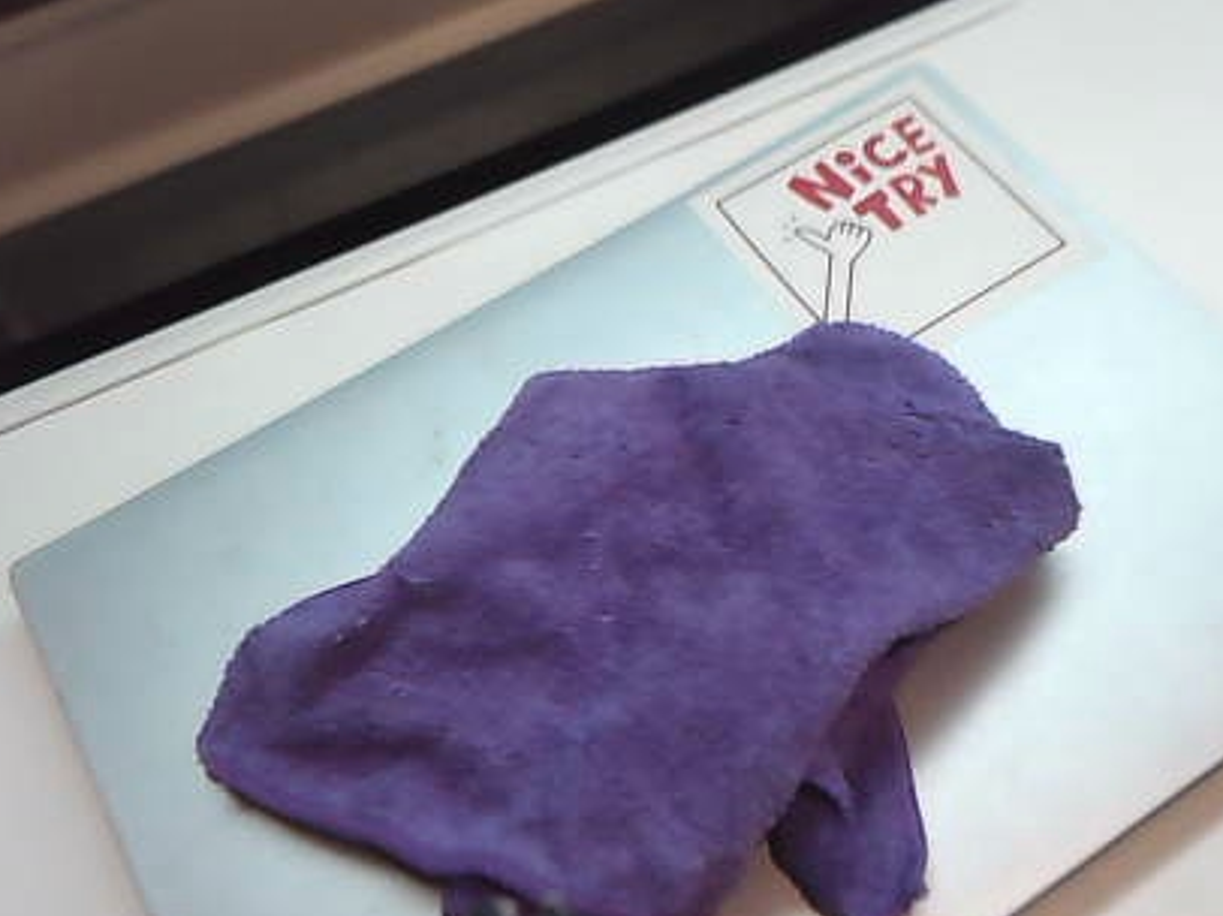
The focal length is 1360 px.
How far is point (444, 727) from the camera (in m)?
0.32
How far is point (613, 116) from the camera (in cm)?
48.6
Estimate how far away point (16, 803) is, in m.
0.37
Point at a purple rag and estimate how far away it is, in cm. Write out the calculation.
Pixel: (622, 664)
Edges: (523, 900), (750, 358)
Size in pixels = √((750 − 523)² + (900 − 358)²) = 588 px
Real size ≈ 13.9 cm
Depth = focal length × real size ÷ size in pixels = 1360 × 13.9 ÷ 588 = 32.1 cm
